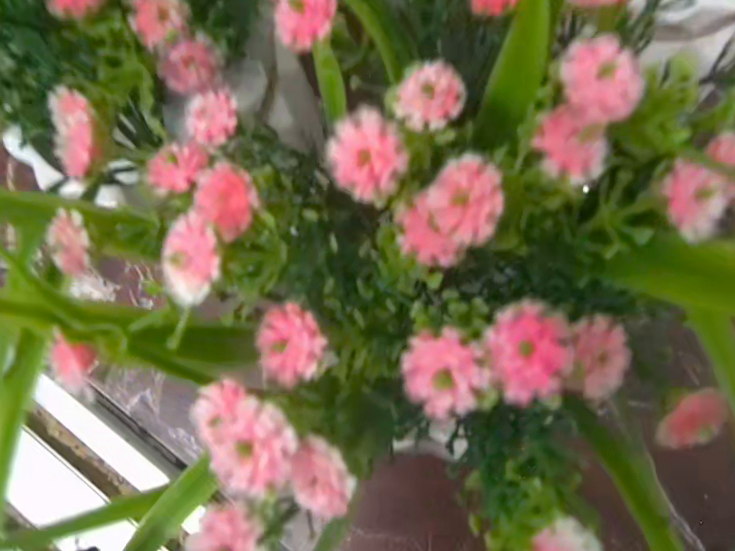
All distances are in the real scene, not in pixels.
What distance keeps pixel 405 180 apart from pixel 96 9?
62 millimetres

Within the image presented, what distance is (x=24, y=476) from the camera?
0.237 meters

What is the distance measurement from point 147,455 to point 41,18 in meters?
0.165

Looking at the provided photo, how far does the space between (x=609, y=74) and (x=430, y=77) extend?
0.085 ft

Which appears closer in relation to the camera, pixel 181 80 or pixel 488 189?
pixel 488 189

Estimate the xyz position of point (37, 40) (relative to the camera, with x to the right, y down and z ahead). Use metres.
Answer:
(-0.058, -0.039, 0.108)

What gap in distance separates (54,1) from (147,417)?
16.6 centimetres

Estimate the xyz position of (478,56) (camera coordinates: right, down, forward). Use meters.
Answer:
(0.019, -0.036, 0.104)

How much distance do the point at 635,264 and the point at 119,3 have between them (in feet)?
0.324

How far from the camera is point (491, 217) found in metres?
0.077

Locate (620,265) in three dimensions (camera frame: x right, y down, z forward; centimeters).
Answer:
(4.0, -0.2, 9.4)

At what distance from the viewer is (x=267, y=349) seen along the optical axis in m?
0.085

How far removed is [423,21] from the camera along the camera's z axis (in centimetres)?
10.4

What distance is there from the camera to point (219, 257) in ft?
0.275

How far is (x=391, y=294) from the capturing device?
0.318ft

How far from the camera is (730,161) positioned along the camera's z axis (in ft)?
0.272

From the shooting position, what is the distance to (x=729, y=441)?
20.8 centimetres

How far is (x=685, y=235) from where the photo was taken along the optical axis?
0.264ft

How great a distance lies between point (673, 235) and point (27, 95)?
0.111m
